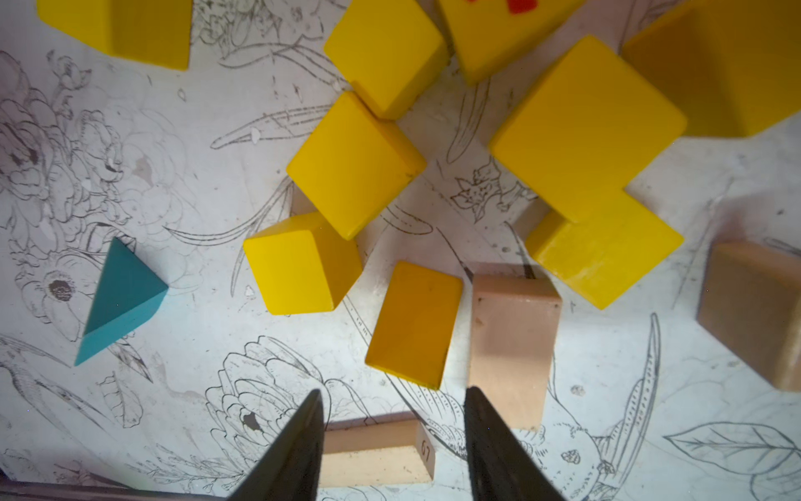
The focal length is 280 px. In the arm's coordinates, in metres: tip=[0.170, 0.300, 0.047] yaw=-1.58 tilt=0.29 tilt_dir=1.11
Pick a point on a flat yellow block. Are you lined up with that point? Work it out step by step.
Flat yellow block: pixel (414, 323)
Spot straight below the gripper: (403, 379)
Gap right in the image ≈ 0.002 m
Gap up in the image ≈ 0.016 m
Image right, in the arm's axes = (cos(yaw), sin(yaw)) = (cos(-1.58), sin(-1.58)) = (-0.009, -1.000)
Image up, in the arm's axes = (-sin(yaw), cos(yaw)) = (1.000, -0.009)
Move = gap right * image right + gap up * image up = 0.002 * (-0.009, -1.000) + 0.016 * (1.000, -0.009) = (0.016, -0.002) m
Goal = tip + move = (0.170, 0.300) + (0.016, -0.002) = (0.186, 0.298) m
Length of the move = sqrt(0.016^2 + (-0.002)^2) = 0.016 m
Lined up (within 0.02 m)? 0.016 < 0.02, so yes
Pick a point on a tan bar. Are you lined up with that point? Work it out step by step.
Tan bar: pixel (373, 451)
Spot straight below the gripper: (403, 379)
Gap right in the image ≈ -0.018 m
Gap up in the image ≈ -0.063 m
Image right, in the arm's axes = (cos(yaw), sin(yaw)) = (cos(-1.58), sin(-1.58)) = (-0.009, -1.000)
Image up, in the arm's axes = (-sin(yaw), cos(yaw)) = (1.000, -0.009)
Move = gap right * image right + gap up * image up = -0.018 * (-0.009, -1.000) + (-0.063) * (1.000, -0.009) = (-0.063, 0.019) m
Goal = tip + move = (0.170, 0.300) + (-0.063, 0.019) = (0.107, 0.319) m
Length of the move = sqrt((-0.063)^2 + 0.019^2) = 0.066 m
Lined up (within 0.02 m)? 0.066 >= 0.02, so no
